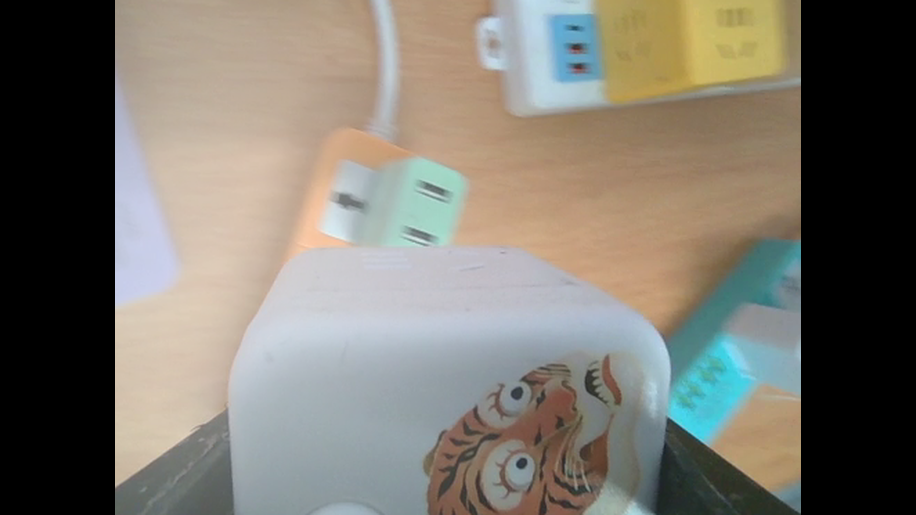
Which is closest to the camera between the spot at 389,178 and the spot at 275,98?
the spot at 389,178
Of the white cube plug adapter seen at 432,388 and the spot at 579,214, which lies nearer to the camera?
the white cube plug adapter seen at 432,388
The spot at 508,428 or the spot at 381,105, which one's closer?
the spot at 508,428
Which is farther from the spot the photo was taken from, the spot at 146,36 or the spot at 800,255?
the spot at 800,255
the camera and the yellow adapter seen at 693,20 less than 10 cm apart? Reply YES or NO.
NO
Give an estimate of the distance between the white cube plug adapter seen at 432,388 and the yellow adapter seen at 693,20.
~22.7 cm
